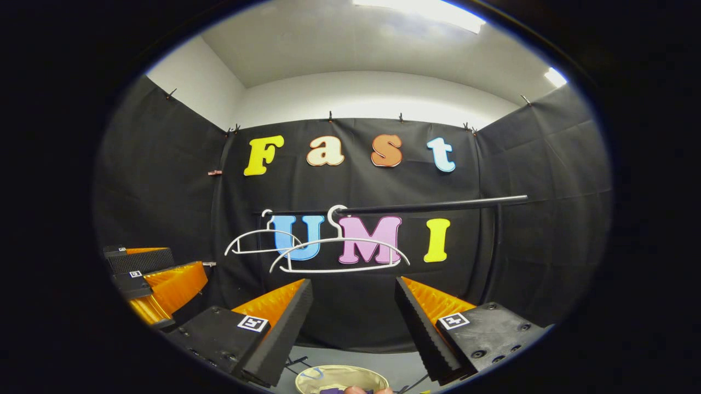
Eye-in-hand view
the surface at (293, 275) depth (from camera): 0.878 m
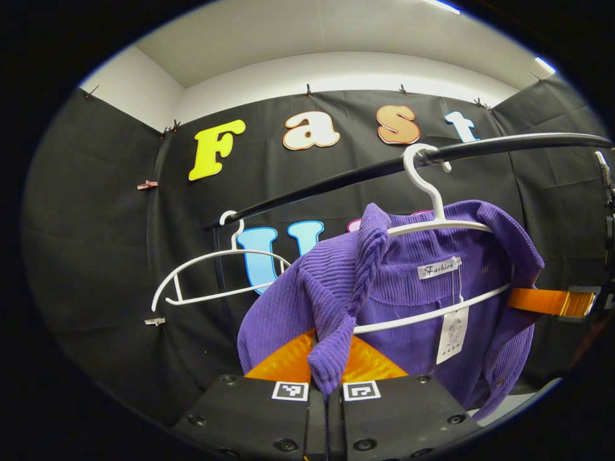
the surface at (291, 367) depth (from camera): 0.085 m
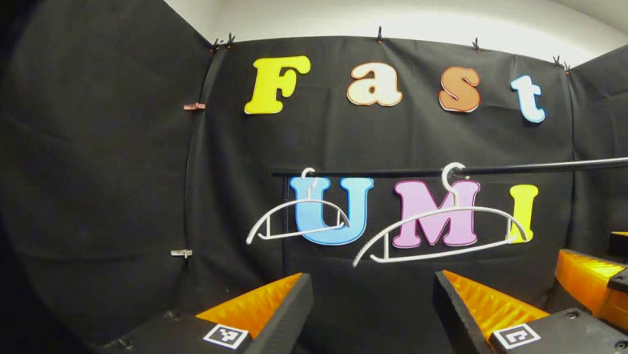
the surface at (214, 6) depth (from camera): 1.546 m
